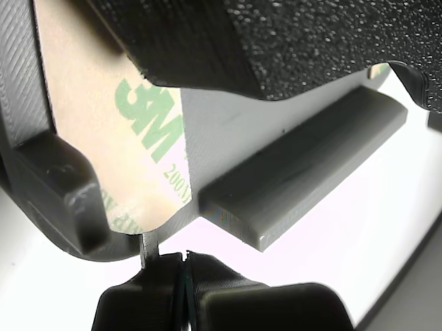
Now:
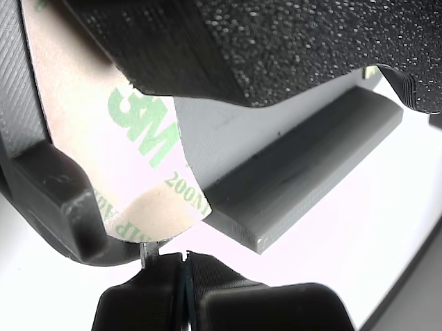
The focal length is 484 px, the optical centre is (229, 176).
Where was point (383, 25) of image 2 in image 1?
[402, 22]
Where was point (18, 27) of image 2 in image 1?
[28, 13]
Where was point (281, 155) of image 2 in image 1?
[285, 152]
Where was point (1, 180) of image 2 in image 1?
[0, 172]
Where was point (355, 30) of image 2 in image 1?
[375, 26]
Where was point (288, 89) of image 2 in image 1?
[304, 83]
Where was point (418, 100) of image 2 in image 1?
[429, 98]
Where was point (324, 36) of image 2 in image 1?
[345, 30]
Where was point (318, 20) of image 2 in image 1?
[340, 14]
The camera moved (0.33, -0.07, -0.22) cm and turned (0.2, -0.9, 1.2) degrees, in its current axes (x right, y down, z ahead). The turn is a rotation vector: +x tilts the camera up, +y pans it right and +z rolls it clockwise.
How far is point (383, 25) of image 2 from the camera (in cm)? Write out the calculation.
Same point in image 1: (402, 22)
Lens distortion: too large to triangulate
Estimated depth ≈ 6.8 cm
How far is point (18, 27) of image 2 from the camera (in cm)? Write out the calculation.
Same point in image 1: (28, 13)
Lens distortion: too large to triangulate
Estimated depth ≈ 7.0 cm
